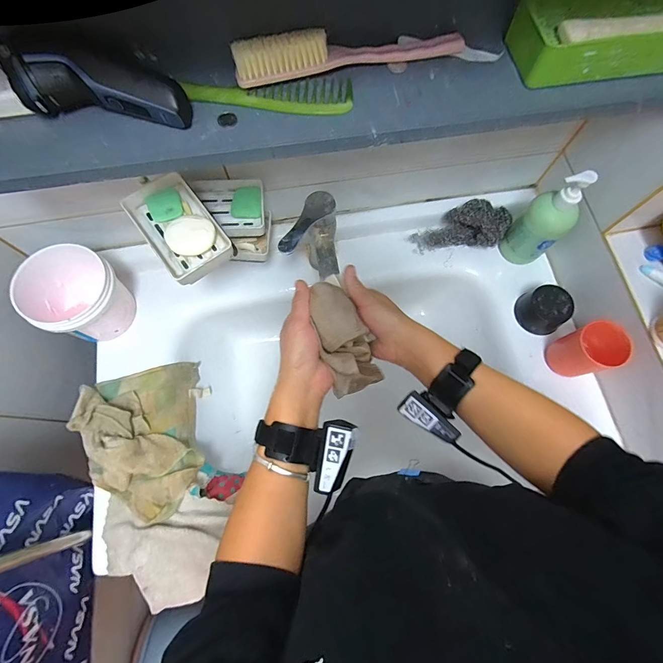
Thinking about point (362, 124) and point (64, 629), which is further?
point (64, 629)

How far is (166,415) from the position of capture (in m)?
0.56

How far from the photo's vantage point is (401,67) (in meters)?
0.36

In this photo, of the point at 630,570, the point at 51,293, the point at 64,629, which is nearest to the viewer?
the point at 630,570

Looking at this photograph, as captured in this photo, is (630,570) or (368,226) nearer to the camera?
(630,570)

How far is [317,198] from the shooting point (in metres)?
0.49

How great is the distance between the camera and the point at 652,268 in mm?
508

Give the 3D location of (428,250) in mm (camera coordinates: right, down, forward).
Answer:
(177, -147, 645)

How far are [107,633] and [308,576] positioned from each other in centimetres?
71.4

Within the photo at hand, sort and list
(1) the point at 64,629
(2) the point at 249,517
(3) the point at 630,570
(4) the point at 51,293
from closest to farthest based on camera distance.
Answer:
(3) the point at 630,570 < (2) the point at 249,517 < (1) the point at 64,629 < (4) the point at 51,293

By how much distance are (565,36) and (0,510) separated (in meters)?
0.77

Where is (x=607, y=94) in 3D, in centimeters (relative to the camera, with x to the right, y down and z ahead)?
(27.7, -23.8, 35.4)

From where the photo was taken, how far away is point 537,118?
35.5 centimetres

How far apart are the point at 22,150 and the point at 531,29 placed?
1.597 feet

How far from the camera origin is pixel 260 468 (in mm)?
342

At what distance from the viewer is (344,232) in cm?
64.6

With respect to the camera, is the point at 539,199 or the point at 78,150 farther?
the point at 539,199

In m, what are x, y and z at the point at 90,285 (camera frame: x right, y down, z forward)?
(-0.415, -0.079, 0.609)

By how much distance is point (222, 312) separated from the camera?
63.7 centimetres

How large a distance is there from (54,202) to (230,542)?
510 millimetres

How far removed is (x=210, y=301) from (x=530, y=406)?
0.51m

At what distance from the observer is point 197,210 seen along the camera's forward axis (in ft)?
1.46

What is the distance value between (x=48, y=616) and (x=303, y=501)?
364mm
